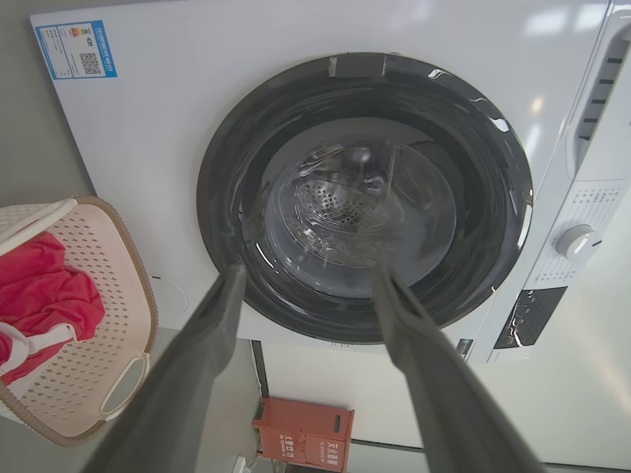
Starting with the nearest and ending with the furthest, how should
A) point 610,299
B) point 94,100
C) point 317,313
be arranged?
point 94,100 → point 317,313 → point 610,299

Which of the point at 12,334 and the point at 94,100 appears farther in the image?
the point at 94,100

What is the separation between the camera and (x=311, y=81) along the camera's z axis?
415mm

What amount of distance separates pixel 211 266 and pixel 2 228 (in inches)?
12.98

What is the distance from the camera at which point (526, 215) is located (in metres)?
0.473

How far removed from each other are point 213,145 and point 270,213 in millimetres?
146

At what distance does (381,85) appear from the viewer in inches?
15.99

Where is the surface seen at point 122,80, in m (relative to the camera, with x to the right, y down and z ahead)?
(-0.287, -0.233, 0.480)

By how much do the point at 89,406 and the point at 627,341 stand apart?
1542 mm

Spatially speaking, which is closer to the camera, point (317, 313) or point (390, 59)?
point (390, 59)

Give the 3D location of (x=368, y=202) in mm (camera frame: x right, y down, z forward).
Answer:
(93, -60, 566)

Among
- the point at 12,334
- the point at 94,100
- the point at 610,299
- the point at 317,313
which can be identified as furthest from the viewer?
the point at 610,299

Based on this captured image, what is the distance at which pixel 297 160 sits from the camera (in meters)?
0.511

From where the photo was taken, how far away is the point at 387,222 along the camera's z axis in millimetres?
577

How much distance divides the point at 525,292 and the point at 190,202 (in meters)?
0.627

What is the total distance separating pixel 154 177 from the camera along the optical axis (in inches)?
21.66

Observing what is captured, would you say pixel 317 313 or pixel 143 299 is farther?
pixel 317 313

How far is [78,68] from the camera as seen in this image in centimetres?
48.2

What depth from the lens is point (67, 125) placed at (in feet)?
1.840

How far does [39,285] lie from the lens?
1.460 ft

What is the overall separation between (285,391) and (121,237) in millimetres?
1298

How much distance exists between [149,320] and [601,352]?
1445mm

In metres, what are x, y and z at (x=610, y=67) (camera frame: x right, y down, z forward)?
(0.373, -0.215, 0.398)
